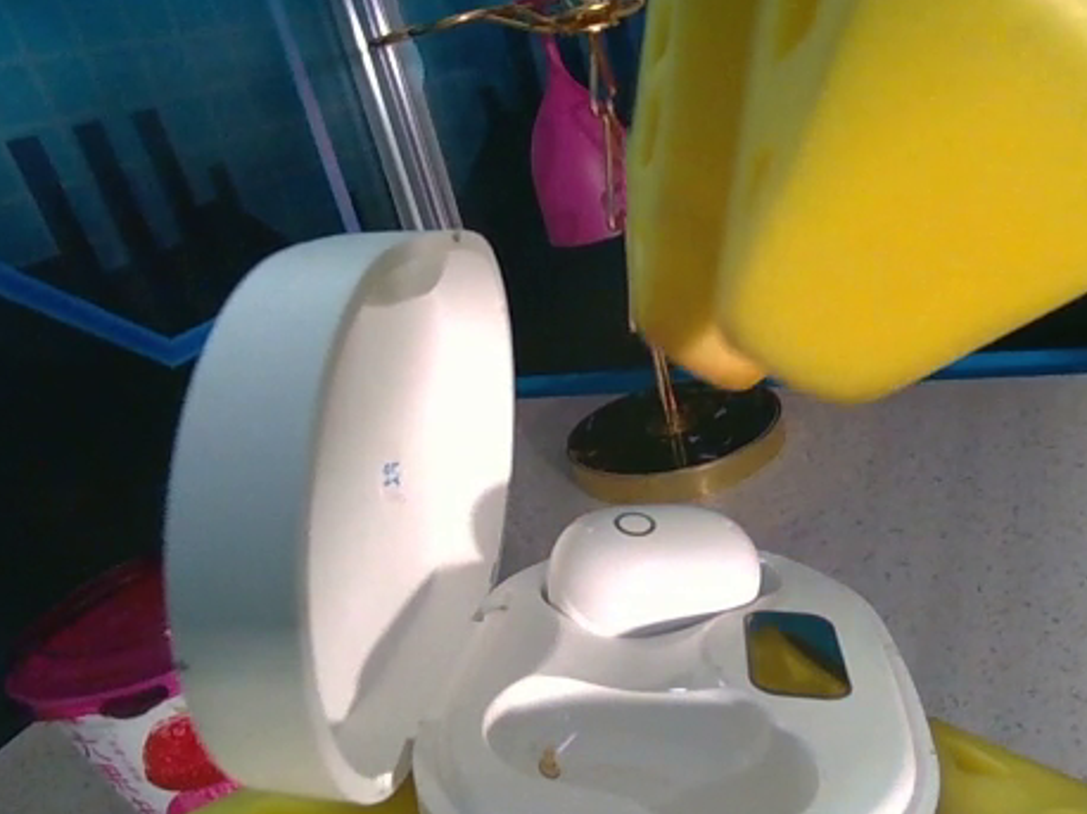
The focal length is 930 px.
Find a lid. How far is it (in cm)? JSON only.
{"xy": [340, 475], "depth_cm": 7.1}
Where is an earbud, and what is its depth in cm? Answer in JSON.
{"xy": [630, 570], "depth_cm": 8.6}
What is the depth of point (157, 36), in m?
0.605
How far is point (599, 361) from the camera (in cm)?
85.0
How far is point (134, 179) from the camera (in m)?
0.588
